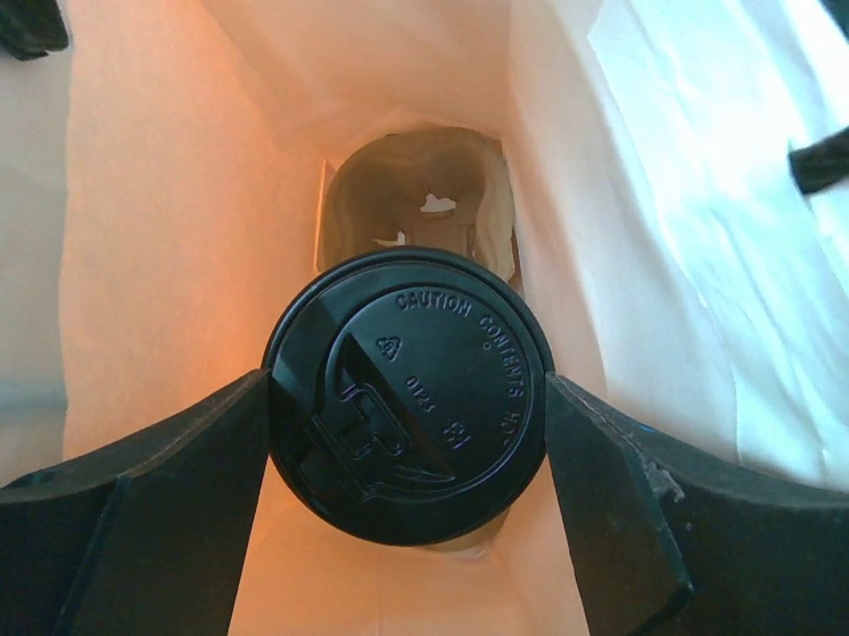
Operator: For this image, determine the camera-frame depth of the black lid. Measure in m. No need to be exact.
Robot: 0.14
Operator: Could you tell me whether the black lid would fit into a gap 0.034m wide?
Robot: nope
